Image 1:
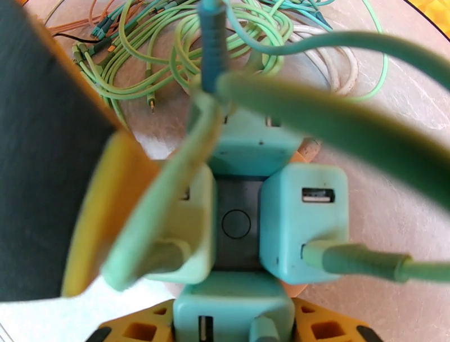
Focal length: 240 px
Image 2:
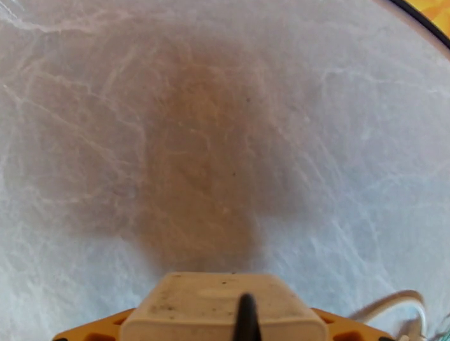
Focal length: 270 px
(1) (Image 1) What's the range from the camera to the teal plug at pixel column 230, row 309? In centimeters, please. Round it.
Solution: About 7 centimetres.
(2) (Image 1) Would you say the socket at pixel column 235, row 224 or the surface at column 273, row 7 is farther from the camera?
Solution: The surface at column 273, row 7.
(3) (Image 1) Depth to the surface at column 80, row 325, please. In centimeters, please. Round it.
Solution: About 12 centimetres.
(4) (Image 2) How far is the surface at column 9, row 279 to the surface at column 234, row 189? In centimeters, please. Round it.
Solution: About 16 centimetres.
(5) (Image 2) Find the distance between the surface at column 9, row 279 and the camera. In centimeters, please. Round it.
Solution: About 12 centimetres.
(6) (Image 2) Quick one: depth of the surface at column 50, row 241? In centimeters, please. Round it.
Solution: About 13 centimetres.
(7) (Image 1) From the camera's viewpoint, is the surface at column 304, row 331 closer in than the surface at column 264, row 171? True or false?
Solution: True.
